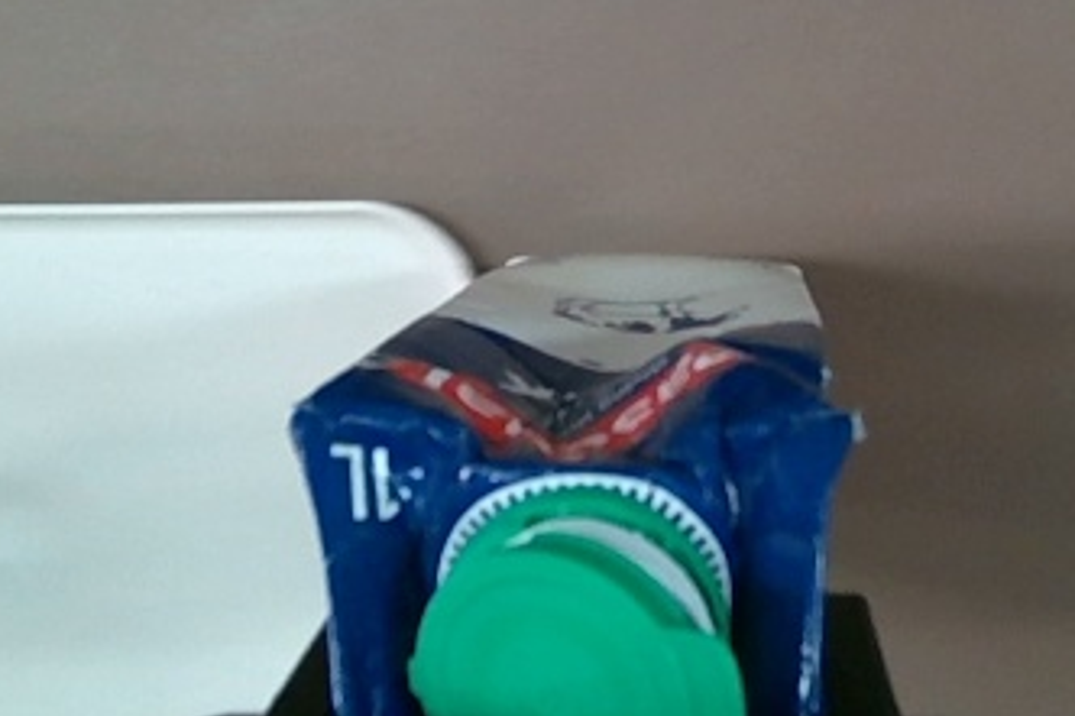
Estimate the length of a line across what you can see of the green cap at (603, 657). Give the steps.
Real size ≈ 3.2 cm
Edges: (413, 681), (728, 642)
Size in the image = sqrt((728 - 413)^2 + (681 - 642)^2) = 317 px
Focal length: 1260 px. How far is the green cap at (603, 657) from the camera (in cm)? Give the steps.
Depth = focal length * real size / size in the image = 1260 * 3.2 / 317 = 12.7 cm
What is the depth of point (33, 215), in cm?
36.4
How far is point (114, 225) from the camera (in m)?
0.364
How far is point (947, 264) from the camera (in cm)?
35.8
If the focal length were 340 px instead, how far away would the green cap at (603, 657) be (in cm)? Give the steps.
Depth = focal length * real size / size in the image = 340 * 3.2 / 317 = 3.4 cm
